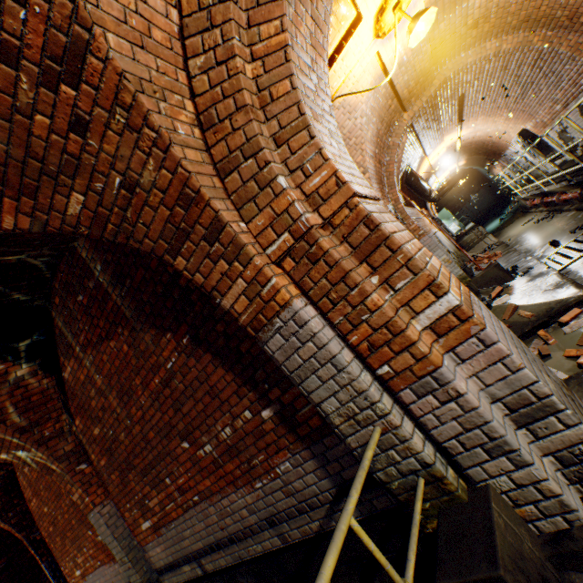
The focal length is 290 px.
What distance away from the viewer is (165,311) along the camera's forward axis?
288cm

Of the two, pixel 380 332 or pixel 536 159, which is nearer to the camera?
pixel 380 332

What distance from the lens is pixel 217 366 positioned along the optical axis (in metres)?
2.70

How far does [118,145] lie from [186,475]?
11.2ft

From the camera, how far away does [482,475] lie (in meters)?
1.68

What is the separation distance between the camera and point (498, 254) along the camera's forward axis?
9.94 metres

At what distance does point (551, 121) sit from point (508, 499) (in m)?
11.7

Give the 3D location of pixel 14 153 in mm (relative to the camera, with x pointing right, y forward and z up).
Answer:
(-1784, 1875, 888)

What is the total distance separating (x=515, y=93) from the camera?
334 inches

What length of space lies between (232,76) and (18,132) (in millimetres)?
1370

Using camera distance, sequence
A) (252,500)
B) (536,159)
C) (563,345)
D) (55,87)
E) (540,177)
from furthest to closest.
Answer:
(540,177) > (536,159) > (563,345) > (252,500) > (55,87)

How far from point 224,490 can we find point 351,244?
9.48 feet

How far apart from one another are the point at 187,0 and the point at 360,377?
2.63 m

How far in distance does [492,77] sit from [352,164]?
8.56m

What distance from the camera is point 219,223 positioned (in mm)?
1958

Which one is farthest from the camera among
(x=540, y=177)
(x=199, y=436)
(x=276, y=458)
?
(x=540, y=177)

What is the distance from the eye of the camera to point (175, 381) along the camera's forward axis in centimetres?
306

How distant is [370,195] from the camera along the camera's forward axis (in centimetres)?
212

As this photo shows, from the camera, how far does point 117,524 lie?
173 inches

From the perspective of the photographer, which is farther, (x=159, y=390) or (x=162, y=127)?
(x=159, y=390)

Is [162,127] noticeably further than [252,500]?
No

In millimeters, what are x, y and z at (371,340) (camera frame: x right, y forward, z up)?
(497, 1816, -304)

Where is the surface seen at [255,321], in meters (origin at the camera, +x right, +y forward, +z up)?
(-0.26, 2.08, -0.21)
